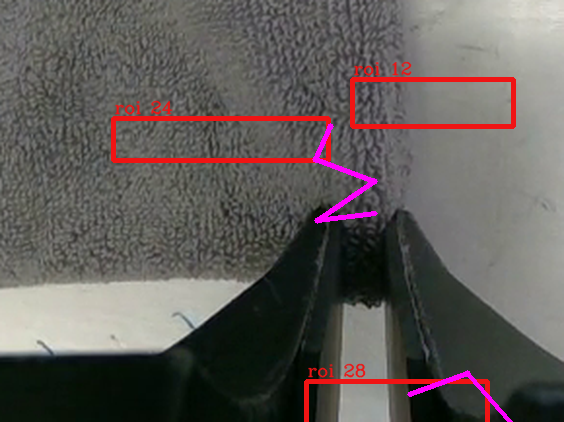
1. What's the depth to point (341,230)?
It's 14.7 cm away.
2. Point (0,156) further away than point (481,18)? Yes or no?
yes
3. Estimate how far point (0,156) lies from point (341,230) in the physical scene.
My estimate is 9.0 cm.
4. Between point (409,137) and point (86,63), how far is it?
7.7 cm or so.
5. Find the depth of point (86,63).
18.1 cm or so.
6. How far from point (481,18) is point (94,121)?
Looks like 9.1 cm.
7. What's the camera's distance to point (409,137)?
Estimated at 16.8 cm.
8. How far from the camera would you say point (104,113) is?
Looks like 18.1 cm.
